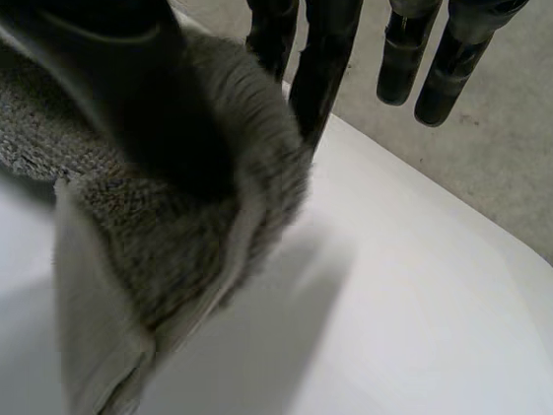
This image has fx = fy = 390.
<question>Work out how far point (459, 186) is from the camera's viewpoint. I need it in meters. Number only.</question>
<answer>0.634</answer>
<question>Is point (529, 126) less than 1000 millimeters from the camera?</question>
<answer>Yes</answer>
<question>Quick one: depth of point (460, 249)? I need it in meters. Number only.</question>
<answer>0.386</answer>
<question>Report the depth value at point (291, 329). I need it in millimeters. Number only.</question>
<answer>168</answer>
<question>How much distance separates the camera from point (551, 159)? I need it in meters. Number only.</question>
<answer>0.579</answer>
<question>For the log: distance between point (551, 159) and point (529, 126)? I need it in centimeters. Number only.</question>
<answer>6.0</answer>
